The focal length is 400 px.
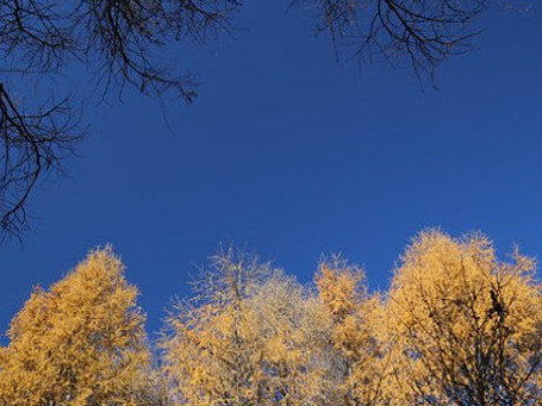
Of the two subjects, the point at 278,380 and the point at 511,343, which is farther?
the point at 511,343

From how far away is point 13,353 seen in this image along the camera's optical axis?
258 inches

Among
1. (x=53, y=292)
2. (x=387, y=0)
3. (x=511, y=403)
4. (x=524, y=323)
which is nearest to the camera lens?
(x=387, y=0)

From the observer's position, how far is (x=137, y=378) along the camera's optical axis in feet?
21.1

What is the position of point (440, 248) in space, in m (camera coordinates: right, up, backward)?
(3.80, -1.05, -9.17)

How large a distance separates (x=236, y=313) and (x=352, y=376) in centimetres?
399

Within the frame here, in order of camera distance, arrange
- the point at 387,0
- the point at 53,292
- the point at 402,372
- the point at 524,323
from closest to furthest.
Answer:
1. the point at 387,0
2. the point at 402,372
3. the point at 524,323
4. the point at 53,292

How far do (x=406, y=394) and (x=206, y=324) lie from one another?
9.46 ft

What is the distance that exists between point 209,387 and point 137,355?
362 centimetres

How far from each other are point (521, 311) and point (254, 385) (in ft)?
16.5

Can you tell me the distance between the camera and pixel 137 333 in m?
7.95

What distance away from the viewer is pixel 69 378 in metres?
6.47

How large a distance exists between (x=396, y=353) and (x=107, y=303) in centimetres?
547

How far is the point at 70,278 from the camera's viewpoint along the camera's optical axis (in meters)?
8.31

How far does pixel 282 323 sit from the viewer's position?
240 inches

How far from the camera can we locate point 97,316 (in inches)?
290

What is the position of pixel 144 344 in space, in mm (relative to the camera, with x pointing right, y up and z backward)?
(-2553, -2874, -7984)

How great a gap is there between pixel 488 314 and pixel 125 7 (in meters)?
2.87

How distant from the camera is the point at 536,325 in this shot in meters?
7.08

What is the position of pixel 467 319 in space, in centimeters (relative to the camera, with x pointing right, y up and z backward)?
(115, -69, -237)

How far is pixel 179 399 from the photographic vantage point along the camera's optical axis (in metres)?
4.92

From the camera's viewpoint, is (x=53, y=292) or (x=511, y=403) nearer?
(x=511, y=403)

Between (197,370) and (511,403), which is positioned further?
(197,370)
